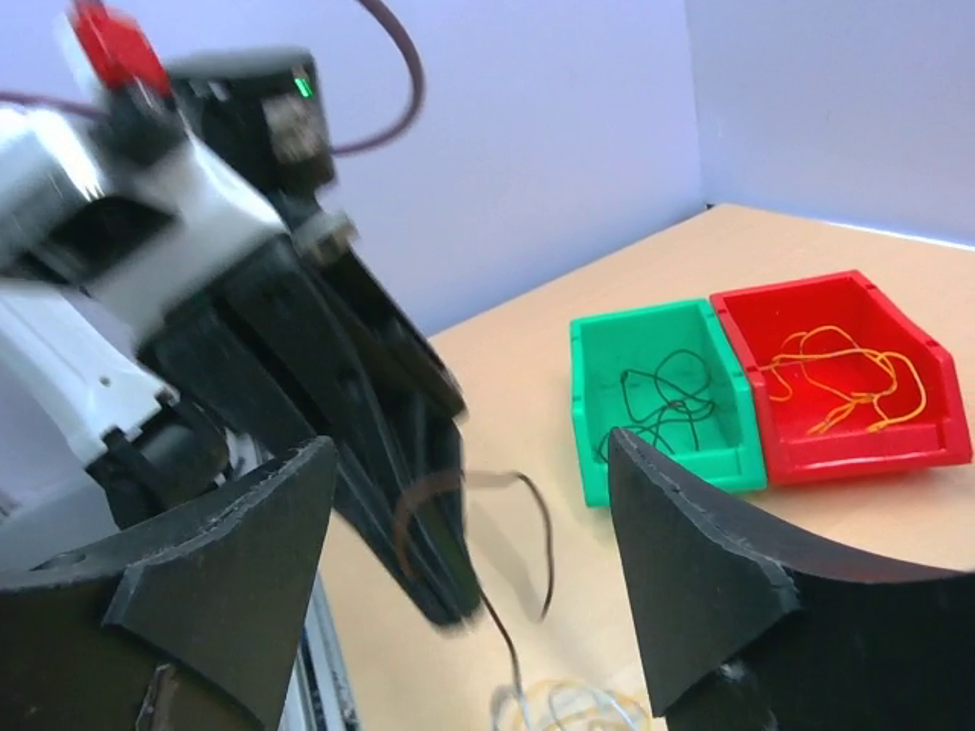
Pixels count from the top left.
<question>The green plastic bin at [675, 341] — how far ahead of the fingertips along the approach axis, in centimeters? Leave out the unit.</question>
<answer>27.5</answer>
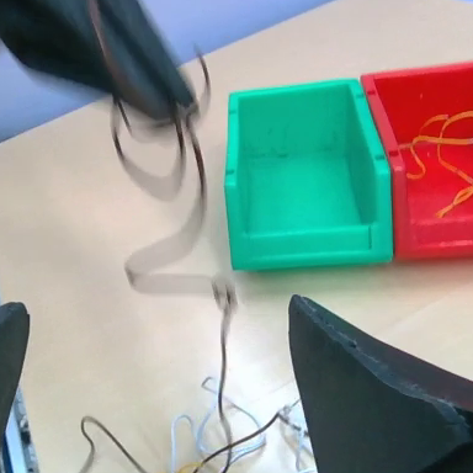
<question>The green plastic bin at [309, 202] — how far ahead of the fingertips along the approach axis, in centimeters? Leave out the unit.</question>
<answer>24.0</answer>
